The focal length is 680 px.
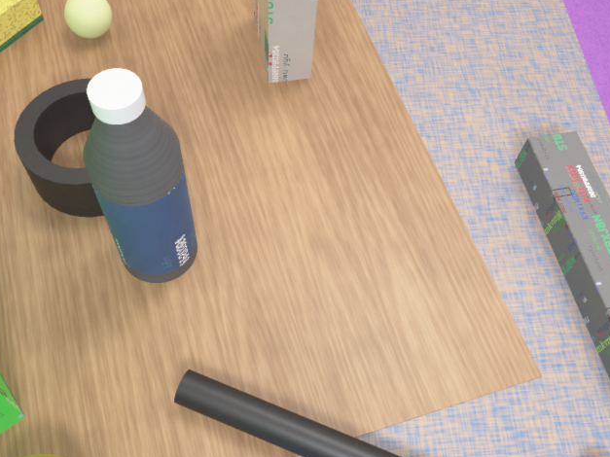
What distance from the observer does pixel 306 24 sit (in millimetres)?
578

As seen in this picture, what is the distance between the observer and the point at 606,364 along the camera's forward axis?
1.659 ft

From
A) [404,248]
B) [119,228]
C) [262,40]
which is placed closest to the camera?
[119,228]

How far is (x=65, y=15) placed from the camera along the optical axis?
0.623 m

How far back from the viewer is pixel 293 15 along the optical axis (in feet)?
1.857

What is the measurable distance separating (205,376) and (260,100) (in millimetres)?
268

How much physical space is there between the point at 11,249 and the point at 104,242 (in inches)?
2.82

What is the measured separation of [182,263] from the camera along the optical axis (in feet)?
1.689

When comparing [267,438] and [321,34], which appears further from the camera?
[321,34]

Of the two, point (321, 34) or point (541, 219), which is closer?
point (541, 219)

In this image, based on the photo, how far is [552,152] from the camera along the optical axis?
56.4cm

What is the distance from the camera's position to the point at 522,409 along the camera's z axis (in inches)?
19.32

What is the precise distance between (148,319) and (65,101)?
0.195m

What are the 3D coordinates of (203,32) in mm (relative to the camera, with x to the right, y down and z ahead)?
(-98, -191, 661)

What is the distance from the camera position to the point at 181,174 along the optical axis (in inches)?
17.37

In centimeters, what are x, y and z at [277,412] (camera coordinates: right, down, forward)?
(-1.8, 12.3, 45.5)

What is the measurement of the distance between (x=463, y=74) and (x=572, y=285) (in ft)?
0.764
